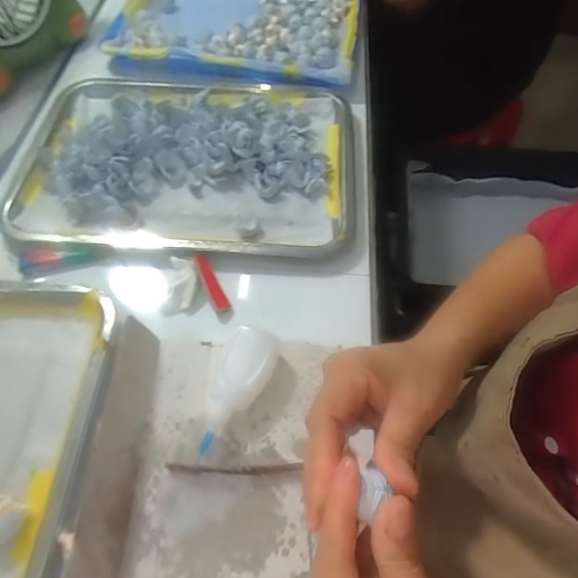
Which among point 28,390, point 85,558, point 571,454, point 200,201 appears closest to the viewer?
point 571,454

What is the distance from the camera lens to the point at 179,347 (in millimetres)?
386

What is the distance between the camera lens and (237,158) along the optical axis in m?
0.487

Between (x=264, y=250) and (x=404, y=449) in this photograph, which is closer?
(x=404, y=449)

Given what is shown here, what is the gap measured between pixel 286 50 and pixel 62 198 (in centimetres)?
34.4

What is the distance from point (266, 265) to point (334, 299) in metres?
0.074

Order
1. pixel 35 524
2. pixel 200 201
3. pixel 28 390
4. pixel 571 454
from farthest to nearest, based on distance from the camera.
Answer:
pixel 200 201, pixel 28 390, pixel 35 524, pixel 571 454

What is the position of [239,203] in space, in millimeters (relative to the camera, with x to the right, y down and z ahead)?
(-52, -90, 483)

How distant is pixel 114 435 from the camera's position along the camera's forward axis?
30.9cm

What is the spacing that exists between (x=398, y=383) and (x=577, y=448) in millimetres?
94

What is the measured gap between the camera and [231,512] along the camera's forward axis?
1.021 ft

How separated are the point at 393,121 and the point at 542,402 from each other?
0.992 m

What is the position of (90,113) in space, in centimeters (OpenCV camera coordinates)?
(-21.6, -19.0, 50.3)

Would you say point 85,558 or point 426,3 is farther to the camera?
point 426,3

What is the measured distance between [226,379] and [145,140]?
28.6 cm

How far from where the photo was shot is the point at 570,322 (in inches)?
10.08

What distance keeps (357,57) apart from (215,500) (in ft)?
1.771

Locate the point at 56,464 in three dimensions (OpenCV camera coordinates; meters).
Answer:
(-0.169, 0.128, 0.327)

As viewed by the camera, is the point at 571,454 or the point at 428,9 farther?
the point at 428,9

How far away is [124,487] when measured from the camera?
0.303m

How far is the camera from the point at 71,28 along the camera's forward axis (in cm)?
61.8

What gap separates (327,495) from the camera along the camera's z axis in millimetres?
215

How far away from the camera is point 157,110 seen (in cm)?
51.4
